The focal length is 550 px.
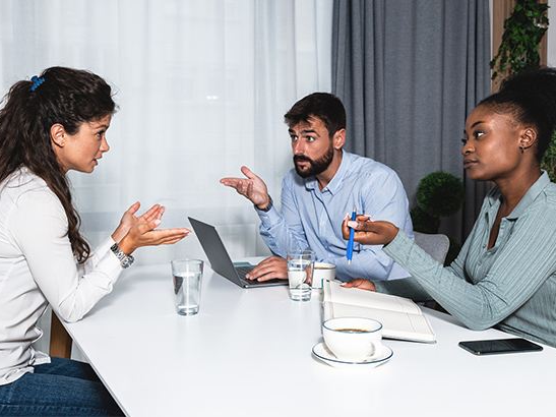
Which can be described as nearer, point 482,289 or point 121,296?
point 482,289

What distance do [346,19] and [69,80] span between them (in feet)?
6.22

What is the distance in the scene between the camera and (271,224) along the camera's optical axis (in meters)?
2.20

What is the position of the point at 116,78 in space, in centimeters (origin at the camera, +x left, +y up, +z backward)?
(76, 61, -261)

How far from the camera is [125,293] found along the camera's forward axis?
1602 mm

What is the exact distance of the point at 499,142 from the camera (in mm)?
1452

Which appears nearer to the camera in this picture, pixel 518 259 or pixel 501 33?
pixel 518 259

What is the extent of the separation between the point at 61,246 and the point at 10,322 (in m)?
0.22

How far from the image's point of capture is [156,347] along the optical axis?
1136 millimetres

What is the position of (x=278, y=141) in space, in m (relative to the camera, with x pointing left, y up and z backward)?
(0.00, 0.35, -2.94)

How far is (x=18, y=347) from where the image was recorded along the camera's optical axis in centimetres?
133

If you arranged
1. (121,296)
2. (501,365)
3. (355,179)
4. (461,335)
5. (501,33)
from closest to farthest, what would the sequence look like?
(501,365) → (461,335) → (121,296) → (355,179) → (501,33)

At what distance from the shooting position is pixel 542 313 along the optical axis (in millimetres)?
1327

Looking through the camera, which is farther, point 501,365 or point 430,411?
point 501,365

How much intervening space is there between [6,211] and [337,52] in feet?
6.92

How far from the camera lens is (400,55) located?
3106 mm

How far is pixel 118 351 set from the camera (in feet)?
3.68

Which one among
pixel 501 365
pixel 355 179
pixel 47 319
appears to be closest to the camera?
pixel 501 365

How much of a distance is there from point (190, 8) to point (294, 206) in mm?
1148

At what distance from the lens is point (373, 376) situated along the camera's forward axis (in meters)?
0.95

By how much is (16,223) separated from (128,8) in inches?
65.6

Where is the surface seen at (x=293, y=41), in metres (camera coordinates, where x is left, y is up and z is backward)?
(-0.08, 0.88, -2.92)

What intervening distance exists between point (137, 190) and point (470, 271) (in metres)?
1.70
